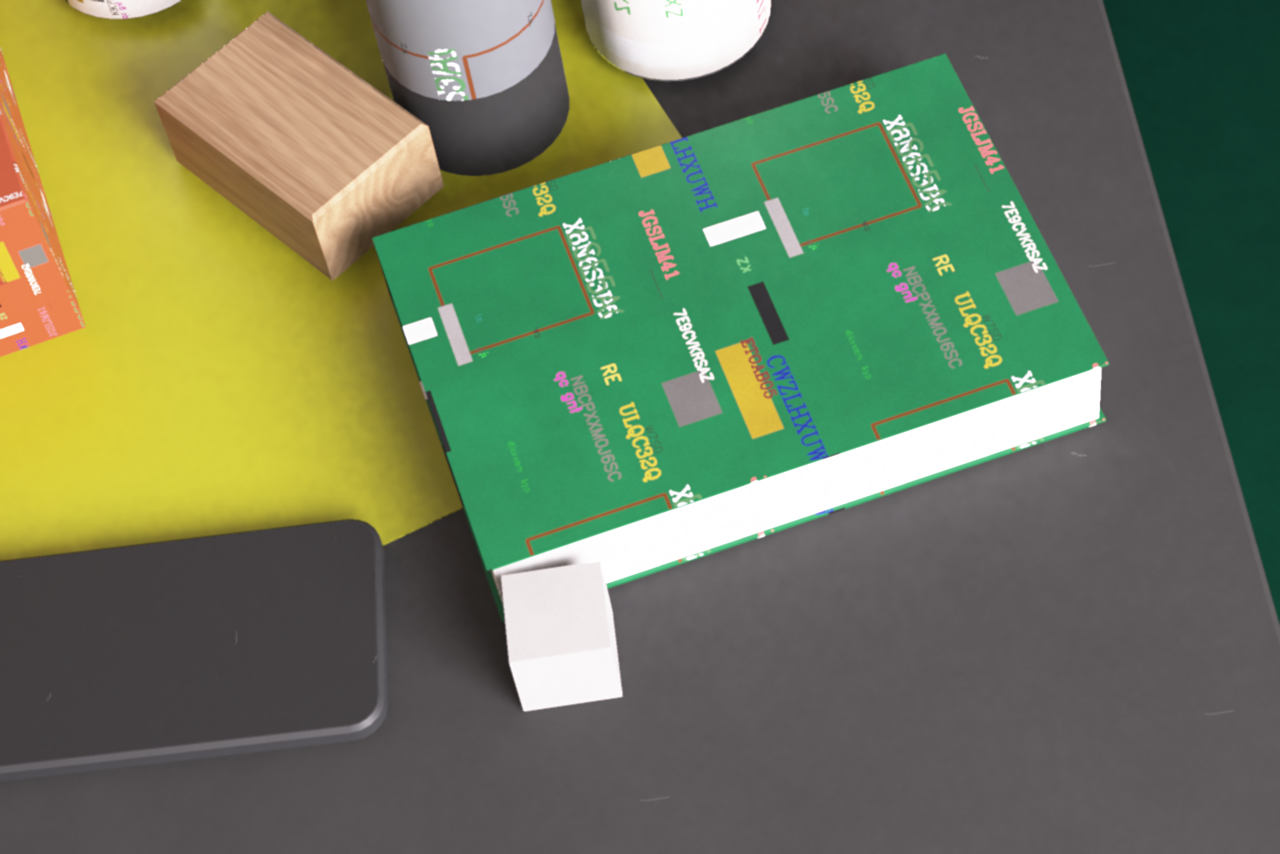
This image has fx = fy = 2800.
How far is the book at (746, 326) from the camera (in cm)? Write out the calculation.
True size ≈ 20.0 cm
Edges: (437, 430), (1038, 229)
Size in pixels = √((1038 - 437)² + (430 - 229)²) = 634 px
Depth = focal length × true size / size in pixels = 2800 × 20.0 / 634 = 88.3 cm
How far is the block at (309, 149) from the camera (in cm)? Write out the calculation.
True size ≈ 8.9 cm
Edges: (200, 65), (402, 220)
Size in pixels = √((402 - 200)² + (220 - 65)²) = 255 px
Depth = focal length × true size / size in pixels = 2800 × 8.9 / 255 = 97.7 cm
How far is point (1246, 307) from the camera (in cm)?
178.1
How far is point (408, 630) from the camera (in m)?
0.87
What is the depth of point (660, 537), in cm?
85.6
